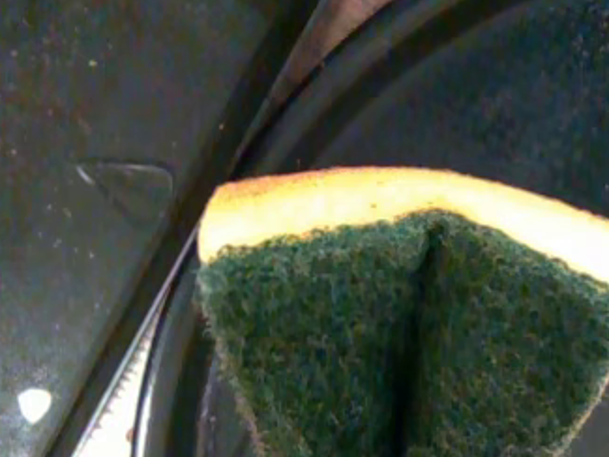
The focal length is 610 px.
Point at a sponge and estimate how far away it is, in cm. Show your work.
Location: (422, 296)
Opposite edges: (199, 245), (576, 434)
Size in the image = sqrt((576 - 199)^2 + (434 - 245)^2) = 422 px
True size ≈ 4.9 cm
Distance = focal length * true size / size in the image = 610 * 4.9 / 422 = 7.1 cm
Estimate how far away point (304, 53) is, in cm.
16.8
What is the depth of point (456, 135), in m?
0.183
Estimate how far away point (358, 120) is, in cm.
17.3
